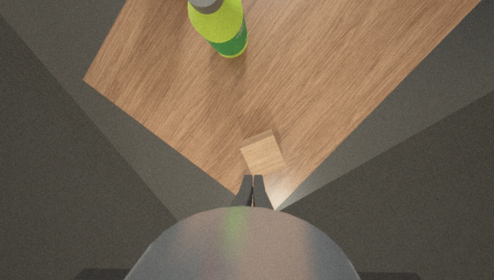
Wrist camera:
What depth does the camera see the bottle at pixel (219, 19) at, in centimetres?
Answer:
I'd estimate 16.5 cm.
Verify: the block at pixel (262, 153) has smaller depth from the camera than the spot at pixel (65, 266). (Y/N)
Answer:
Y.
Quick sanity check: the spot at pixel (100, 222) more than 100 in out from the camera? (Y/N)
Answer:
N.
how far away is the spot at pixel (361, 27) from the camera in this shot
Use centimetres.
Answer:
25.4 cm or so.
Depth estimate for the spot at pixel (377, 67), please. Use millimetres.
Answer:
Depth: 264 mm.
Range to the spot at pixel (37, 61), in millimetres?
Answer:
I'd say 1024 mm.
